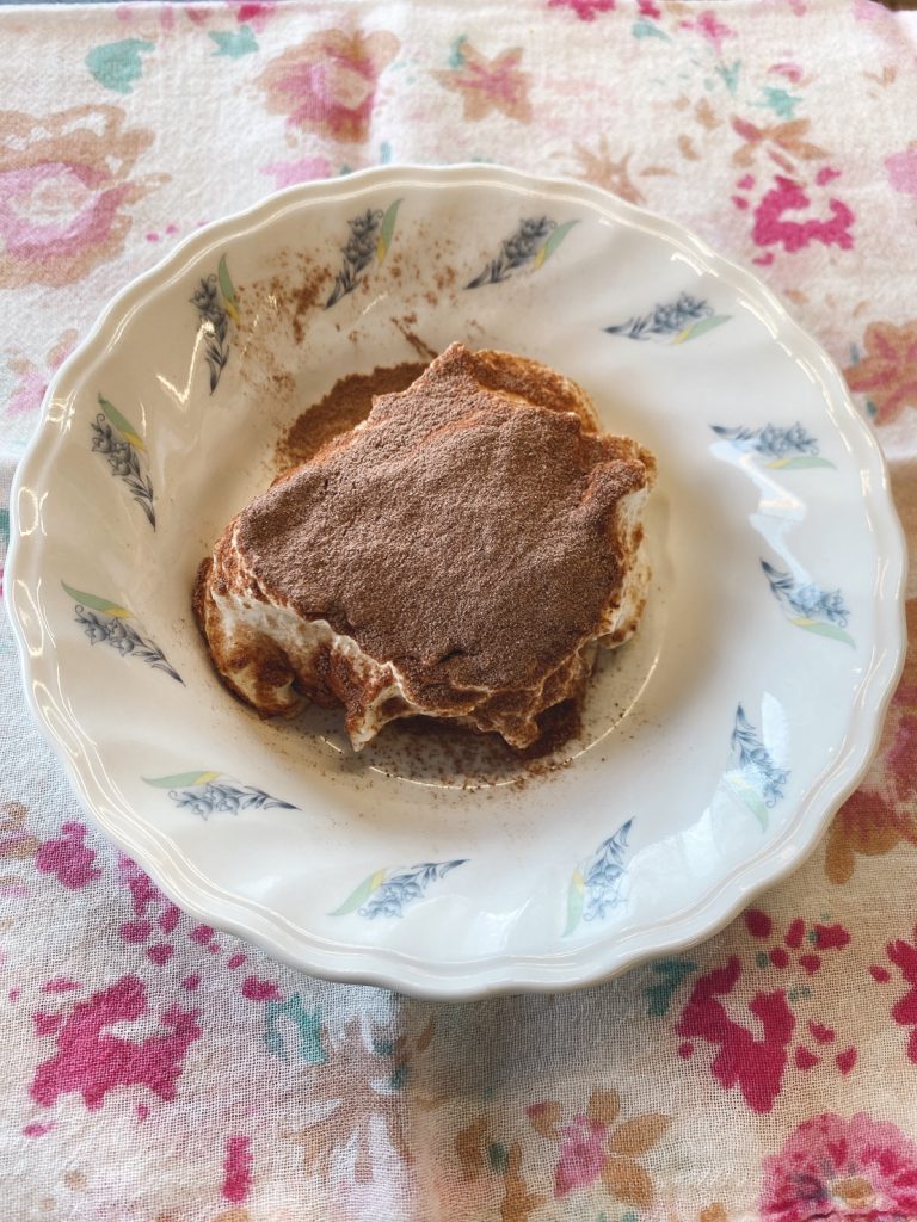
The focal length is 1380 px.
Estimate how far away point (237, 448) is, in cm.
37.4
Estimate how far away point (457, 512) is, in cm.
33.2
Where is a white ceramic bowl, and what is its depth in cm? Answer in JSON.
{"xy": [657, 704], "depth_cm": 35.7}
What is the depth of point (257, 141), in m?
0.424
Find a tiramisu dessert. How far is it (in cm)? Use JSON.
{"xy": [437, 556], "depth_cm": 33.0}
